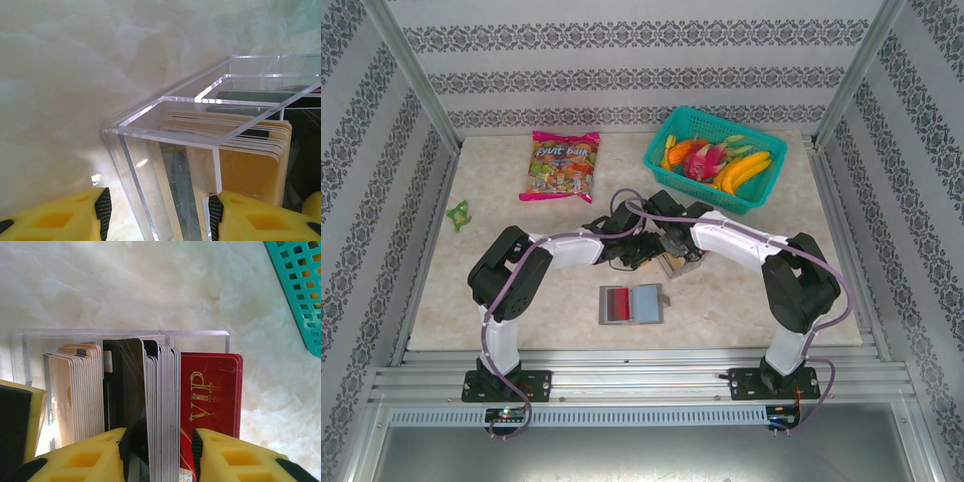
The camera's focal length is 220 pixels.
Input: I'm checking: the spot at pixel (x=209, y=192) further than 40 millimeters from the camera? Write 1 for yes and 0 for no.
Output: 1
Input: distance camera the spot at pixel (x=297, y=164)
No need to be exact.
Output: 96 millimeters
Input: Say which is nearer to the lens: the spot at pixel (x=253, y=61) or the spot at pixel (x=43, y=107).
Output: The spot at pixel (x=43, y=107)
